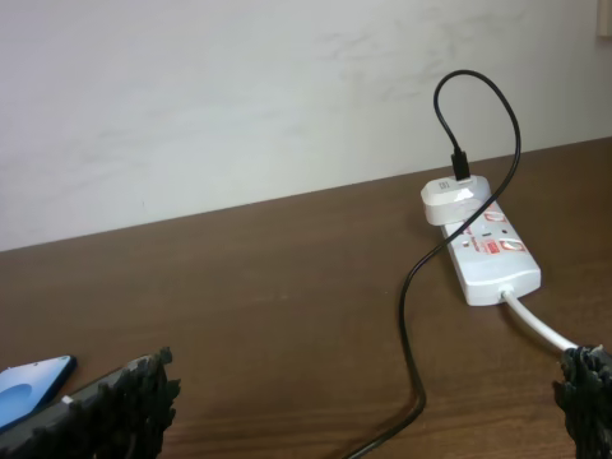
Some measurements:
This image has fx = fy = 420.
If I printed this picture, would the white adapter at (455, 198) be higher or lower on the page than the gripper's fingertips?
higher
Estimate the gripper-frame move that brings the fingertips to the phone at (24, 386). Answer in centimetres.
left 30.3 cm, down 20.5 cm and forward 19.6 cm
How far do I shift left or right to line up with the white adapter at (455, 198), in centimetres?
right 8.5 cm
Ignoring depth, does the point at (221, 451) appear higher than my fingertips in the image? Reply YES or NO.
NO
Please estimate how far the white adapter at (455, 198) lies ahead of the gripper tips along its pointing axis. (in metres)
about 0.316 m
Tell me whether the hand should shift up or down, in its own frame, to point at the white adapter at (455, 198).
down
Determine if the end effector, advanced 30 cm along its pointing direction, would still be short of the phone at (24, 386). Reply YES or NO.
NO
